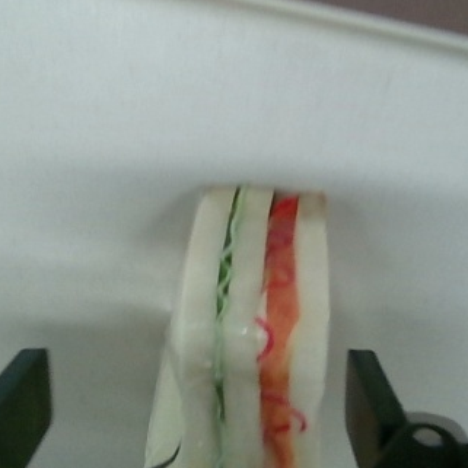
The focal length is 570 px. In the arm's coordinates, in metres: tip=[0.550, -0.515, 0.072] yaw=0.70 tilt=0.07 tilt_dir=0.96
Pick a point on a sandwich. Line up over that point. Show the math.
Sandwich: pixel (248, 366)
Spot straight below the gripper: (202, 355)
Gap right in the image ≈ 0.014 m
Gap up in the image ≈ -0.002 m
Image right, in the arm's axes = (cos(yaw), sin(yaw)) = (cos(0.70), sin(0.70)) = (0.765, 0.644)
Image up, in the arm's axes = (-sin(yaw), cos(yaw)) = (-0.644, 0.765)
Move = gap right × image right + gap up × image up = 0.014 × (0.765, 0.644) + (-0.002) × (-0.644, 0.765) = (0.012, 0.007) m
Goal = tip + move = (0.550, -0.515) + (0.012, 0.007) = (0.562, -0.508) m
Length of the move = √(0.012² + 0.007²) = 0.014 m
Lined up before moving (within 0.02 m)? 0.014 < 0.02, so yes
